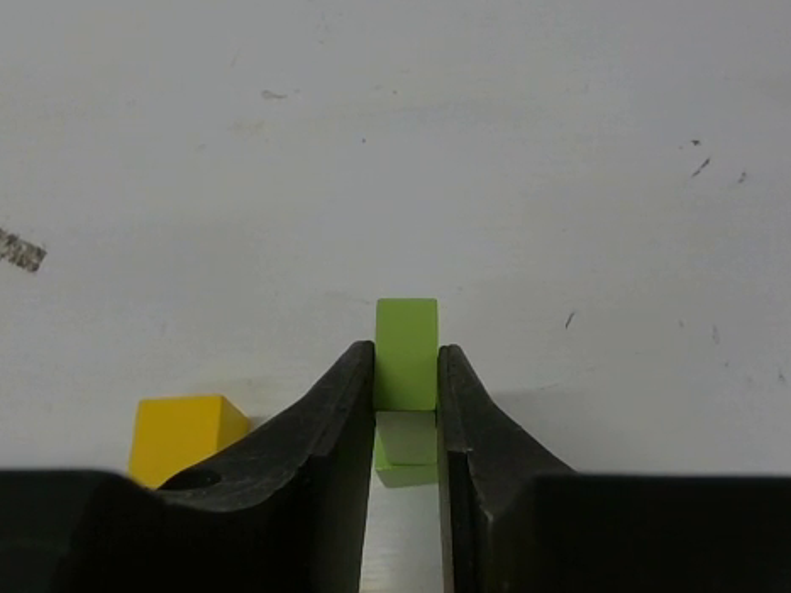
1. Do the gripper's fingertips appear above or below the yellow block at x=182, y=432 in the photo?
above
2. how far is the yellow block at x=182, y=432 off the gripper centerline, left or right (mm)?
64 mm to the left
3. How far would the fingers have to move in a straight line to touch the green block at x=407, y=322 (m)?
roughly 0.014 m
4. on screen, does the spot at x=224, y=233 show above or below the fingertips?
above
